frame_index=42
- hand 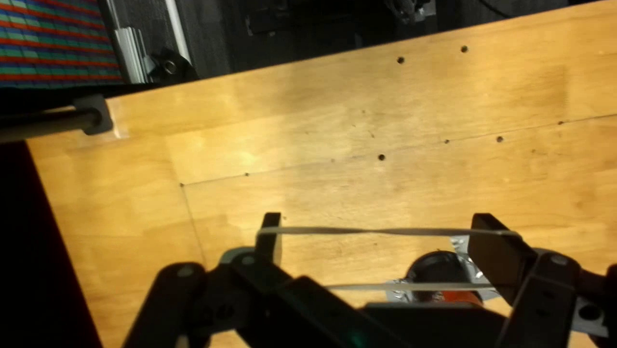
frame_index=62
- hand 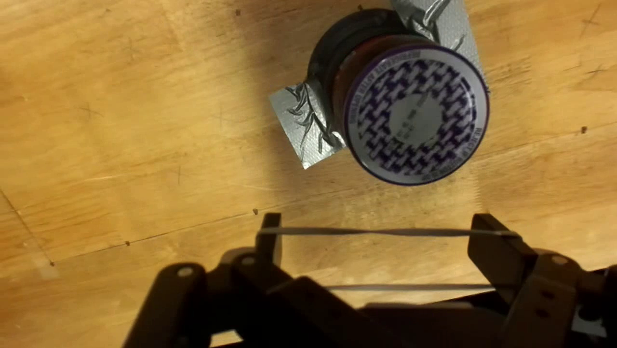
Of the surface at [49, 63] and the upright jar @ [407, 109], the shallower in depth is the upright jar @ [407, 109].
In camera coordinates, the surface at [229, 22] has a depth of 0.267 metres.
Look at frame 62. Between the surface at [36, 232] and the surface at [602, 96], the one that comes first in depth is the surface at [602, 96].
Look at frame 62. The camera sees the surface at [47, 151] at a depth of 0.311 metres.
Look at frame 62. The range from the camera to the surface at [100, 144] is 0.307 metres.
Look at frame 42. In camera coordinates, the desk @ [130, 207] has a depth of 0.580 metres.
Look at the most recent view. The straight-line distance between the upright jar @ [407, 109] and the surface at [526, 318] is 0.101 metres.
